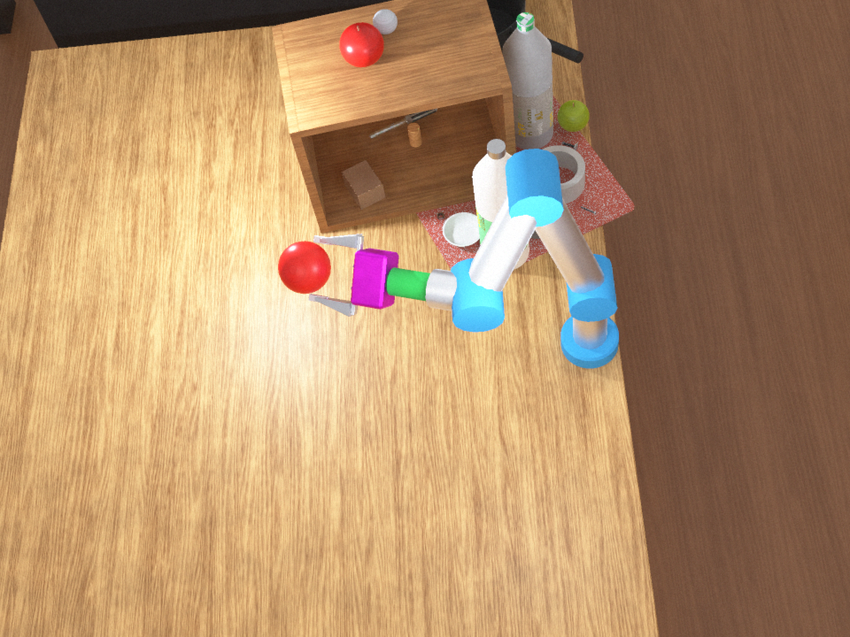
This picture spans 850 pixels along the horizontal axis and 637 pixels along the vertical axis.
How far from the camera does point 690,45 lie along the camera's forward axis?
334.5cm

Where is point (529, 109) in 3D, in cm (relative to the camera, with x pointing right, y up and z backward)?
(19.1, 38.5, -229.0)

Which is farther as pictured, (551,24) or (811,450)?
(811,450)

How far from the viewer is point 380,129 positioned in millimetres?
2420

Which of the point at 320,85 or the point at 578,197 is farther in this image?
the point at 578,197

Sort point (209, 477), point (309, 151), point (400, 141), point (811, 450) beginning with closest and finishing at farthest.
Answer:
point (209, 477), point (309, 151), point (400, 141), point (811, 450)

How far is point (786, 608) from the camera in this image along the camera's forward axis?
2567mm

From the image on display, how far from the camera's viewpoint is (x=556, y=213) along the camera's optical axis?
1755 mm

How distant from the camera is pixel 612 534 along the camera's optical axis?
1.996 meters

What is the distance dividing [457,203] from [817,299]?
3.438 feet

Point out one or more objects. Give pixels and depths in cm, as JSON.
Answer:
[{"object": "screwdriver", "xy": [403, 121], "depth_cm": 242.5}, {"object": "bowl", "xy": [461, 229], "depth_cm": 231.4}]

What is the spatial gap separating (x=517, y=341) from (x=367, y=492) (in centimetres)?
37.9

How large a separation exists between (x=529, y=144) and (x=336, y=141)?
1.232 ft

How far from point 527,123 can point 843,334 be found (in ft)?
3.363

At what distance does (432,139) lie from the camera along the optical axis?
2.412m

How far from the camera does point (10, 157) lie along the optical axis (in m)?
3.397

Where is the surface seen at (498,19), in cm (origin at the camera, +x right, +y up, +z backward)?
(15.3, 61.7, -256.9)

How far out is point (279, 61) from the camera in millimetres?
2172
